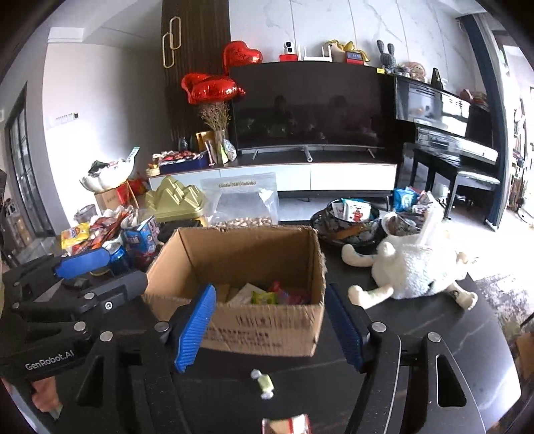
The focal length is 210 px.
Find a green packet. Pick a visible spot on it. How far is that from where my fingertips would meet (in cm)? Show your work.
Where the fingertips would meet: pixel (271, 286), depth: about 12.9 cm
Green packet: pixel (266, 297), depth: about 33.1 cm
Forward = object depth - fingertip depth = 33.1 - 12.9 = 20.2 cm
Right of the fingertips: about -0.8 cm
Down from the fingertips: about 7.7 cm
Straight-line distance = sqrt(forward^2 + right^2 + down^2) = sqrt(20.2^2 + (-0.8)^2 + 7.7^2) = 21.6 cm
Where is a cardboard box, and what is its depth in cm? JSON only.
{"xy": [197, 256], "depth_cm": 36.6}
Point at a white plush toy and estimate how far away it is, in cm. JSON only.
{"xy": [423, 264], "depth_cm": 29.8}
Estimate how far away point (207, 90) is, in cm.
110.4
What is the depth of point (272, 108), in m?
1.392
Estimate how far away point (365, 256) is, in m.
0.426
